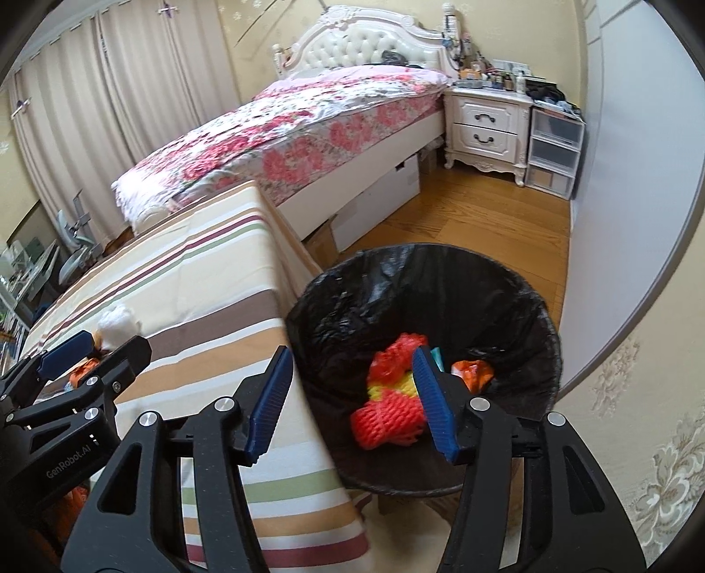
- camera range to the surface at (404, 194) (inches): 53.4
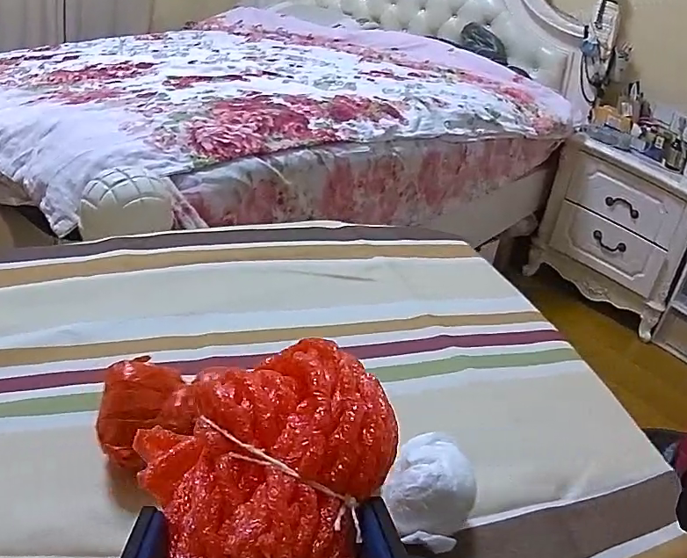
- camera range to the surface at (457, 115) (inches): 43.5
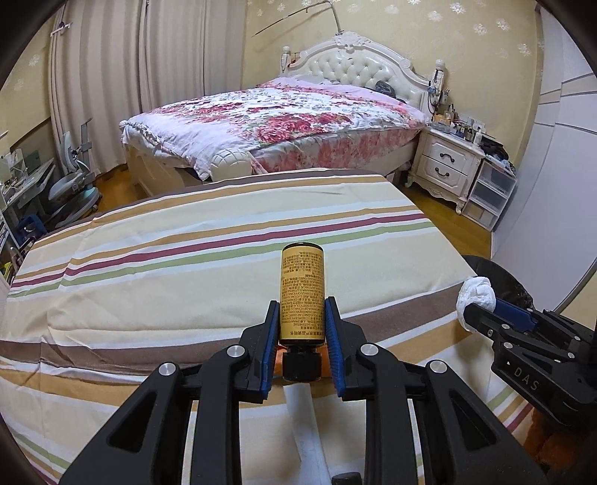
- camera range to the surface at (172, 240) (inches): 9.9
